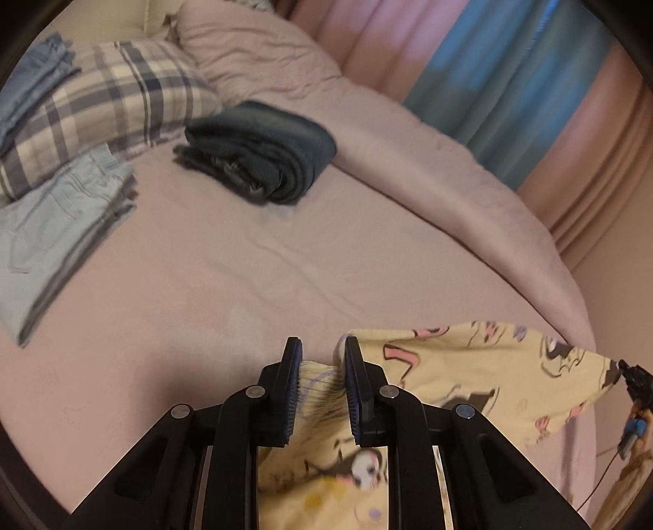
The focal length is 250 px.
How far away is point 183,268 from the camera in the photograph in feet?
0.759

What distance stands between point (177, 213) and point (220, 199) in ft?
0.216

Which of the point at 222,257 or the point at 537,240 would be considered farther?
the point at 537,240

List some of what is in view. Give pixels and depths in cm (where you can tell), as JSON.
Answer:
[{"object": "yellow cartoon-print pants", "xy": [469, 367]}, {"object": "plaid pillow", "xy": [102, 110]}, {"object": "pale pink sheet", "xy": [245, 285], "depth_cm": 25.0}]

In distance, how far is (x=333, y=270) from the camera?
0.313 m

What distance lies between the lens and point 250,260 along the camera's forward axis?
27.2 cm

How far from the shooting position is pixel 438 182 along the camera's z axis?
0.497 meters

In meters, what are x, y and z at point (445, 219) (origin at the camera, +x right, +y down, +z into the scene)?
(0.266, -0.126, 0.495)

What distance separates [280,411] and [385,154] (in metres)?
0.534

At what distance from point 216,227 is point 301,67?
75.9 cm

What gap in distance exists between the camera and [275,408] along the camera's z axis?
0.229 ft

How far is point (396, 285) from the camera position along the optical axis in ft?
1.129

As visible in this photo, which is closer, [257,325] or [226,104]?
[257,325]

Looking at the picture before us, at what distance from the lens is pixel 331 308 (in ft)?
0.907

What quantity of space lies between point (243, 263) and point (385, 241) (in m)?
0.238

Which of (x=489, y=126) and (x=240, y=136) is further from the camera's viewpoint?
(x=489, y=126)

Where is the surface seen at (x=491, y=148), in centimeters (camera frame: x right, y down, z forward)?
(85.9, -65.7, 94.5)

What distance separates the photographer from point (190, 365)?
179 mm
